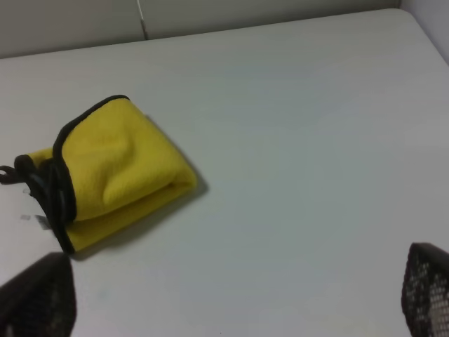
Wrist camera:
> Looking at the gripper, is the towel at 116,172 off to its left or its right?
Left, as far as I can tell.
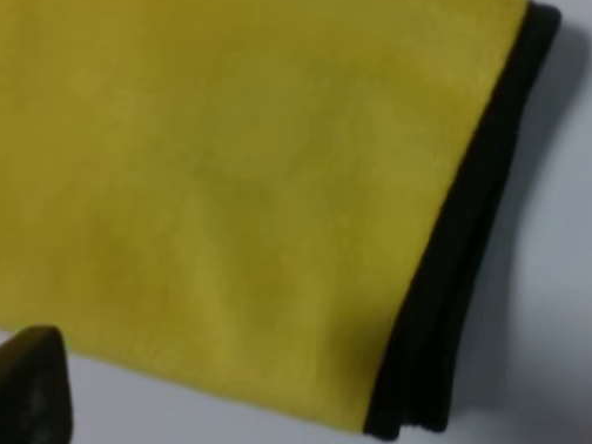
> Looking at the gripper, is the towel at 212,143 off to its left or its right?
Left, as far as I can tell.
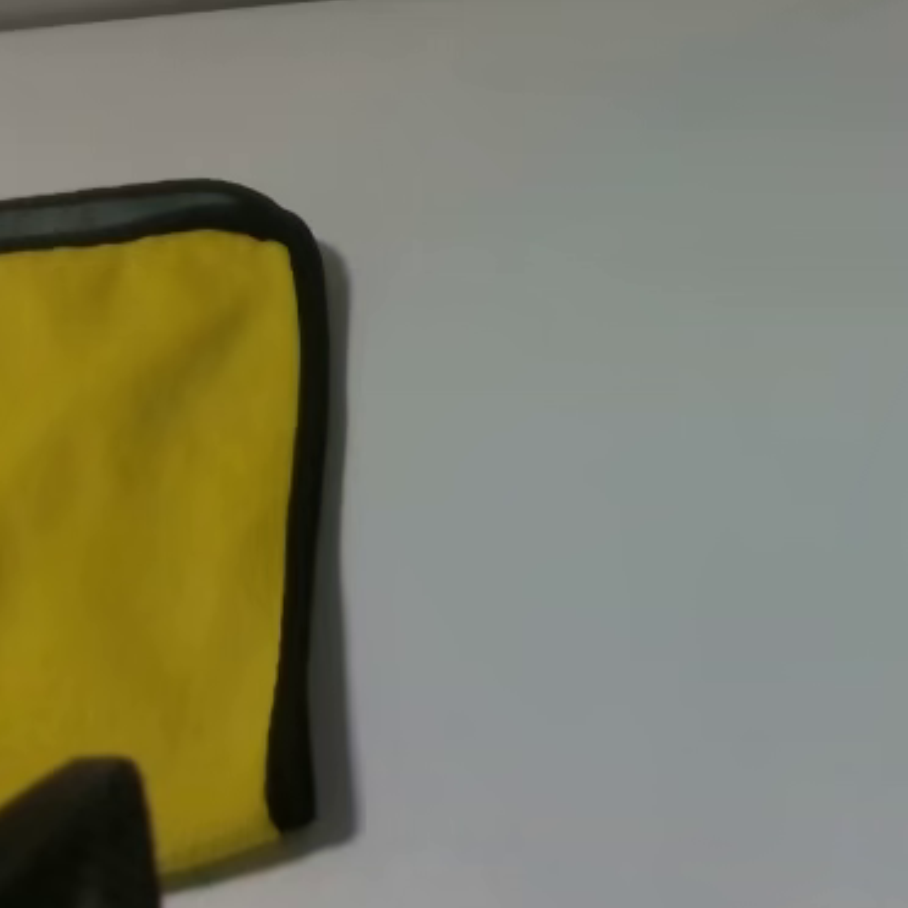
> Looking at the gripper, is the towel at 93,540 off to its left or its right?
Left, as far as I can tell.
